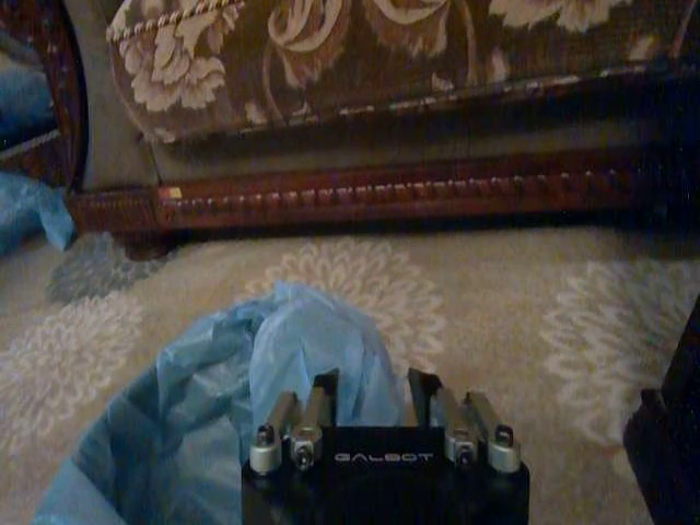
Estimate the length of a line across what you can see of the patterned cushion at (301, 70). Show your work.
Real size ≈ 84.3 cm
Edges: (114, 70), (643, 70)
Apparent size = 643 − 114 = 529 px
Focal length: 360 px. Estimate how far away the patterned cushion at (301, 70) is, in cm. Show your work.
Distance = focal length × real size / apparent size = 360 × 84.3 / 529 = 57.4 cm
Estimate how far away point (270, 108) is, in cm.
59.5
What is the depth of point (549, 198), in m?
0.665
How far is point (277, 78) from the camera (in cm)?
57.5
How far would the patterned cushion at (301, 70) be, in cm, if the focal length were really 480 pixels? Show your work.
Distance = focal length × real size / apparent size = 480 × 84.3 / 529 = 76.5 cm
